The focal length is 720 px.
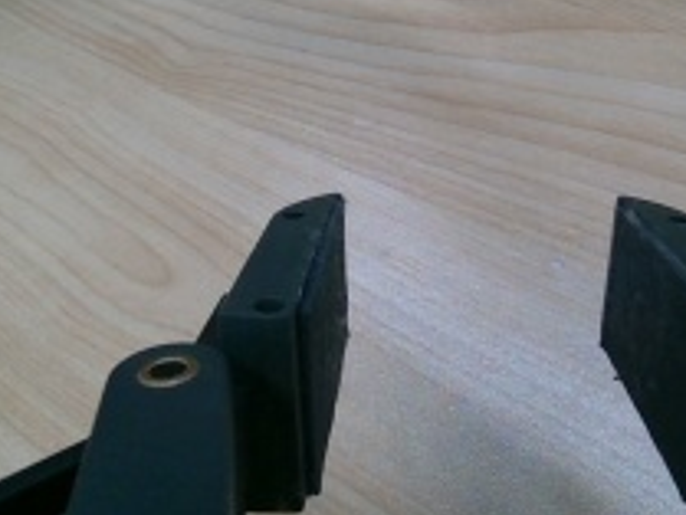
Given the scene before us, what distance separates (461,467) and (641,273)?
0.057 m

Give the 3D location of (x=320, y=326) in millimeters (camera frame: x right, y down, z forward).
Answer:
(-2, 8, 84)

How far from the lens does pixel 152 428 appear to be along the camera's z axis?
64 mm

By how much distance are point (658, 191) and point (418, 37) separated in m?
0.086

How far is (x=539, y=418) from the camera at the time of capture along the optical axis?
0.430ft

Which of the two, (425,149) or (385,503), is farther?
(425,149)

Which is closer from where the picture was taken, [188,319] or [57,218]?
[188,319]

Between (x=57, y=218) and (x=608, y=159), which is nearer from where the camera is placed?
(x=608, y=159)

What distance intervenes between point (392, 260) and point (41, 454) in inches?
3.15

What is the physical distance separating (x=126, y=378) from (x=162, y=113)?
147 millimetres

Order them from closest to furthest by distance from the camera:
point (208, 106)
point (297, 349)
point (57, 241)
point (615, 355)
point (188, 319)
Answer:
point (297, 349)
point (615, 355)
point (188, 319)
point (57, 241)
point (208, 106)

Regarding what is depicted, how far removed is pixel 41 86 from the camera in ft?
0.735

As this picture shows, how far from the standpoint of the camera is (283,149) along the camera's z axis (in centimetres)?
18.7

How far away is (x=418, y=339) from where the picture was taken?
0.479ft

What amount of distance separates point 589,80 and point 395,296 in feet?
0.271

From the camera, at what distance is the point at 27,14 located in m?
0.252

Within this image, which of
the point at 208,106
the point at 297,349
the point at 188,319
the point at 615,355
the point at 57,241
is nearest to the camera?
the point at 297,349

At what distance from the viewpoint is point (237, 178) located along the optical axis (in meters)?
0.184

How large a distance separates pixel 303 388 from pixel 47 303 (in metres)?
0.112

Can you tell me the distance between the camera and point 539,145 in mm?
172

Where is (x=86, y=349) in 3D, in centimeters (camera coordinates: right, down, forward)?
(-5.4, 2.0, 16.0)

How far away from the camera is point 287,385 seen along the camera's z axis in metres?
0.076

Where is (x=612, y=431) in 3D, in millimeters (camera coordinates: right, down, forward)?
(49, 32, 126)
